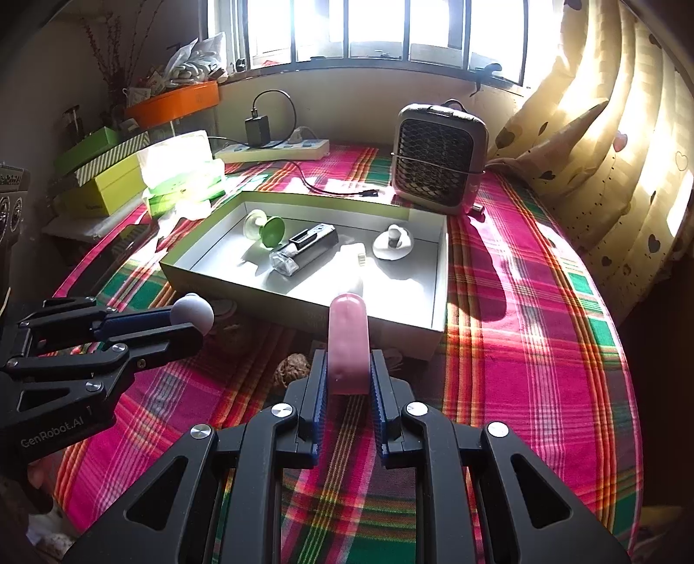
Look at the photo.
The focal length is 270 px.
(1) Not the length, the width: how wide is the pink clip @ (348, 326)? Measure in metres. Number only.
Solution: 0.017
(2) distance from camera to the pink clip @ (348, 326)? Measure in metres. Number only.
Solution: 0.115
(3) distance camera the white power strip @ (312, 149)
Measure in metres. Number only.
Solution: 0.455
